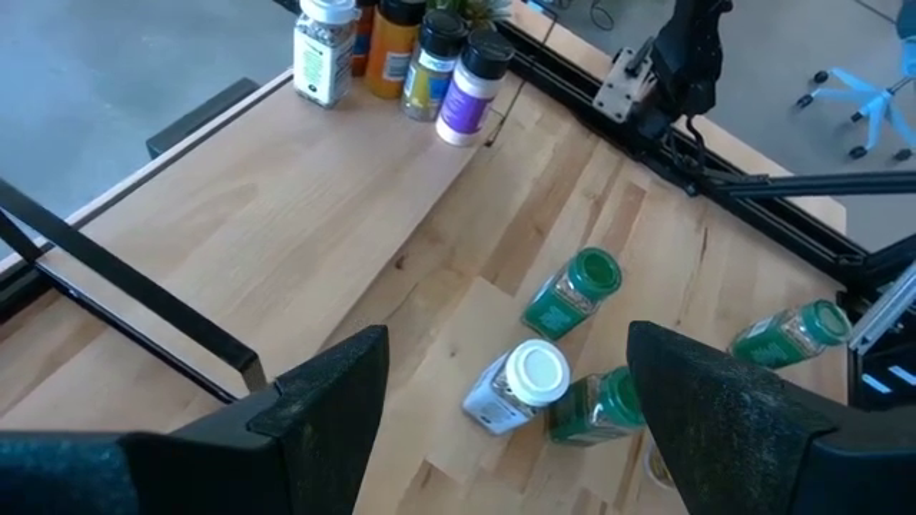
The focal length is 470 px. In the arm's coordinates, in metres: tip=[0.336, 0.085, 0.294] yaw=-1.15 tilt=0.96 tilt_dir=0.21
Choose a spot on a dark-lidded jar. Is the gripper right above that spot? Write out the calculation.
Dark-lidded jar: at (574, 292)
Where the gripper would land: (362, 494)
Gap right in the image ~ 0.150 m
Gap up in the image ~ 0.150 m
Image right, in the arm's axes = (cos(yaw), sin(yaw)) = (cos(-1.15), sin(-1.15)) = (0.408, -0.913)
Image up, in the arm's axes = (-sin(yaw), cos(yaw)) = (0.913, 0.408)
Move = gap right * image right + gap up * image up = 0.150 * (0.408, -0.913) + 0.150 * (0.913, 0.408) = (0.198, -0.076) m
Target = tip + move = (0.336, 0.085) + (0.198, -0.076) = (0.534, 0.009) m
Length of the move = sqrt(0.198**2 + (-0.076)**2) = 0.212 m
Lined up (within 0.02 m)? 0.212 >= 0.02, so no
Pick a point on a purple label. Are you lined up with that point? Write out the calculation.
Purple label: at (463, 108)
Where the gripper would land: (362, 494)
Gap right in the image ~ 0.047 m
Gap up in the image ~ 0.330 m
Image right, in the arm's axes = (cos(yaw), sin(yaw)) = (cos(-1.15), sin(-1.15)) = (0.408, -0.913)
Image up, in the arm's axes = (-sin(yaw), cos(yaw)) = (0.913, 0.408)
Move = gap right * image right + gap up * image up = 0.047 * (0.408, -0.913) + 0.330 * (0.913, 0.408) = (0.320, 0.092) m
Target = tip + move = (0.336, 0.085) + (0.320, 0.092) = (0.656, 0.177) m
Length of the move = sqrt(0.320**2 + 0.092**2) = 0.333 m
Lined up (within 0.02 m)? 0.333 >= 0.02, so no
